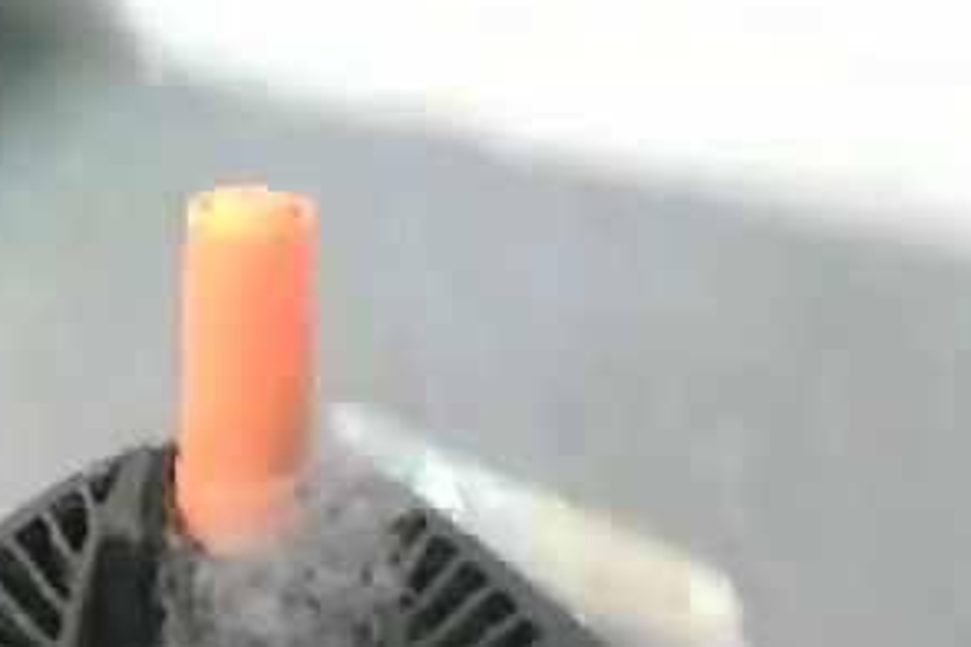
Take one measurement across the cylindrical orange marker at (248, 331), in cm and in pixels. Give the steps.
Actual size: about 2.9 cm
Edge pixels: (242, 550), (252, 187)
Size in pixels = sqrt((252 - 242)^2 + (550 - 187)^2) = 363 px
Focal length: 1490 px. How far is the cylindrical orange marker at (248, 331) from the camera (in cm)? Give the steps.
Depth = focal length * actual size / size in pixels = 1490 * 2.9 / 363 = 11.9 cm
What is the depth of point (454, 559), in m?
0.115
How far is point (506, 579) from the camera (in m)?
0.112
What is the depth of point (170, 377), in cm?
53.8
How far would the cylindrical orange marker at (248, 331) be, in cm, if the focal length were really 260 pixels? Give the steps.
Depth = focal length * actual size / size in pixels = 260 * 2.9 / 363 = 2.1 cm
